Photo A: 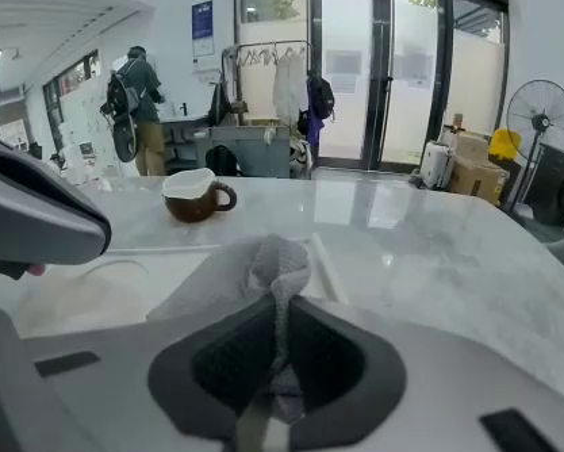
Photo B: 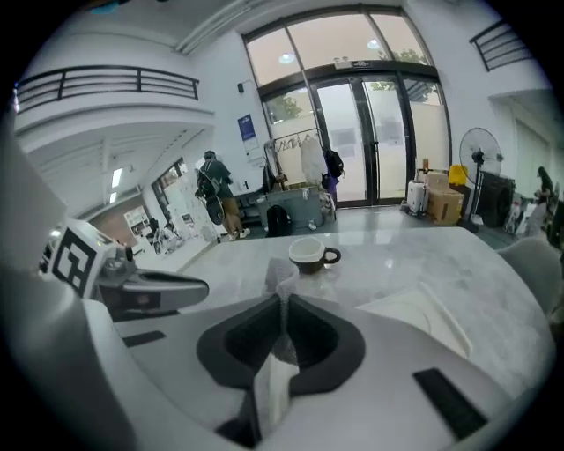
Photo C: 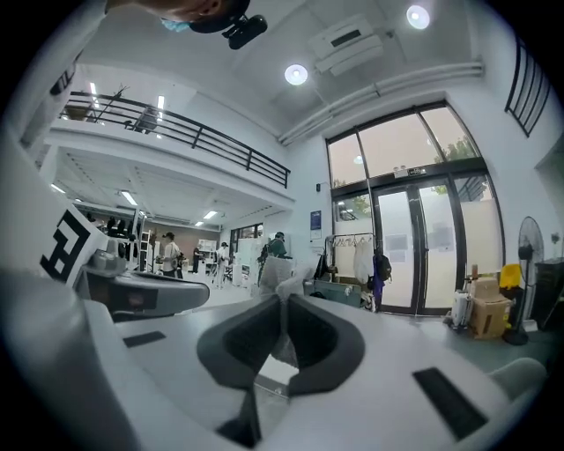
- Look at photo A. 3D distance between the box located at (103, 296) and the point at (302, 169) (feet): 7.2
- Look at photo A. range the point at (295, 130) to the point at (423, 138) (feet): 5.3
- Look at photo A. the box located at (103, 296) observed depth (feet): 0.7
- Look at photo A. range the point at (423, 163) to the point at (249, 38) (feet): 8.3
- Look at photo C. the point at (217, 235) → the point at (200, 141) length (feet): 14.6
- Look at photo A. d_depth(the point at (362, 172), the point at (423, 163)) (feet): 1.9
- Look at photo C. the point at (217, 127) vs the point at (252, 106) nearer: point at (217, 127)
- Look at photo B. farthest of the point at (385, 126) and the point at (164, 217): point at (164, 217)
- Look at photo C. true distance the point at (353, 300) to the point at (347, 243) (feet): 3.6
